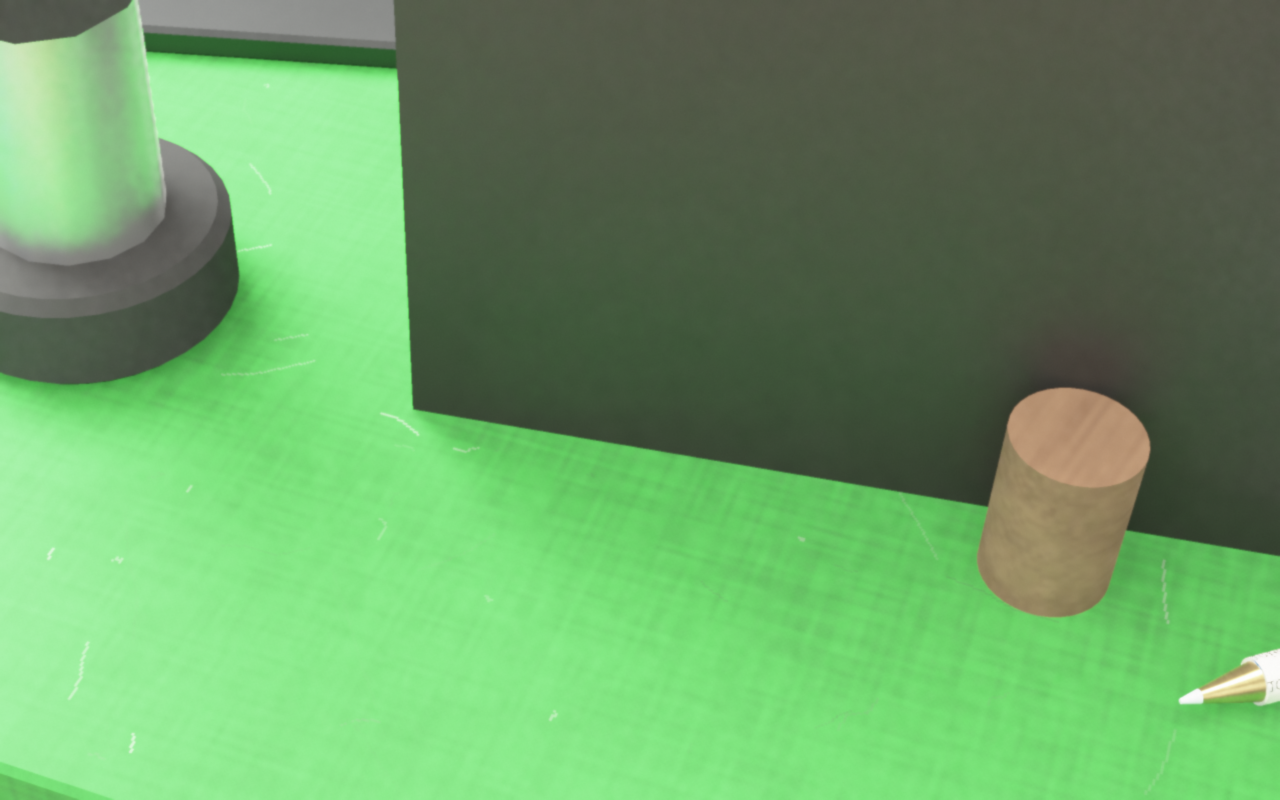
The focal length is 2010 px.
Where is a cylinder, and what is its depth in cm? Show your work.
Pixel: (1061, 501)
Edges: (1034, 614), (1090, 391)
Apparent span = √((1090 − 1034)² + (614 − 391)²) = 230 px
Real span ≈ 6.5 cm
Depth = focal length × real span ÷ apparent span = 2010 × 6.5 ÷ 230 = 56.8 cm
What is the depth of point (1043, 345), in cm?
56.0
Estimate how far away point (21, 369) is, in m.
0.619
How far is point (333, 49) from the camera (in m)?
0.752
